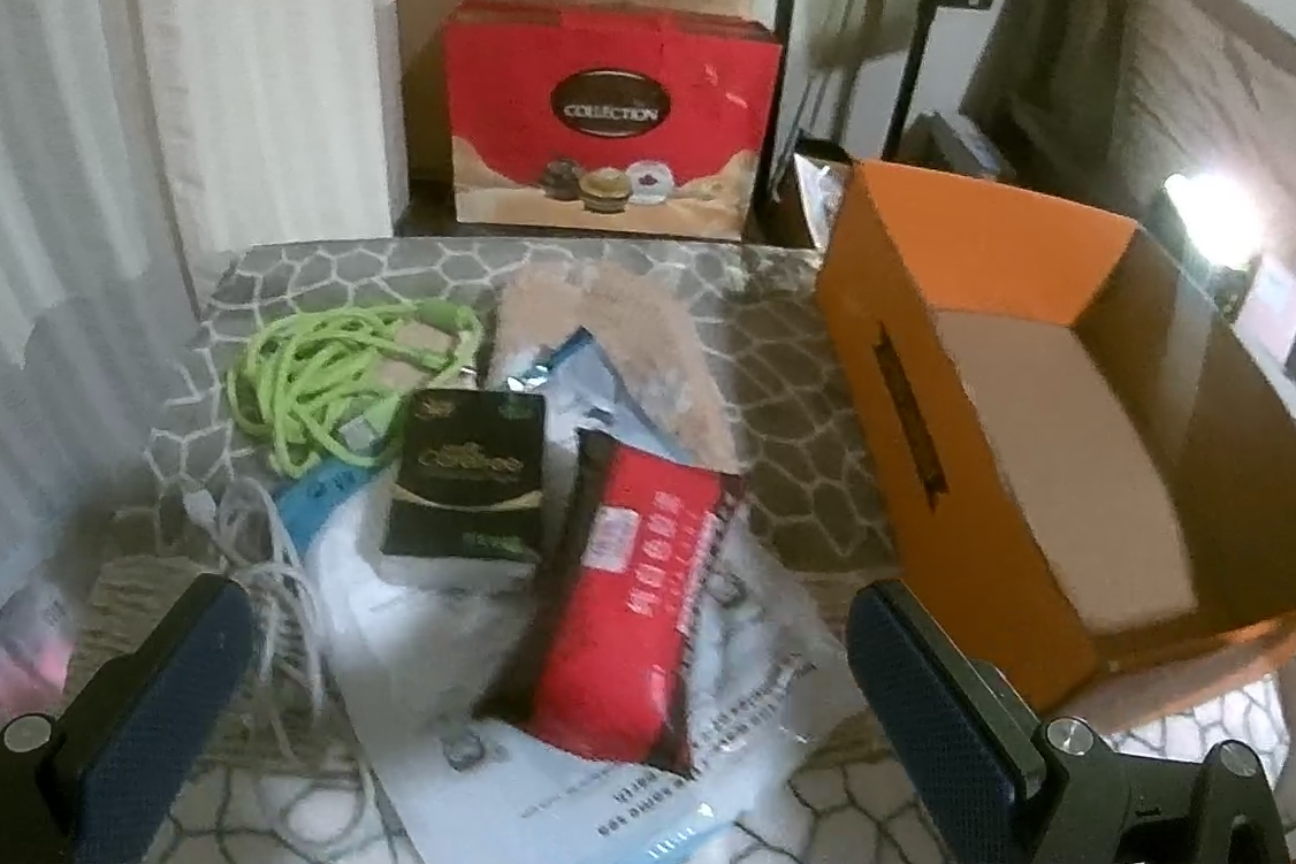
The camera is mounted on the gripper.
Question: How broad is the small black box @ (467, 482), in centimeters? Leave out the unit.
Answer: 5.1

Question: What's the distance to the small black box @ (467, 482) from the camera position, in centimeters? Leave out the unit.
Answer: 24.4

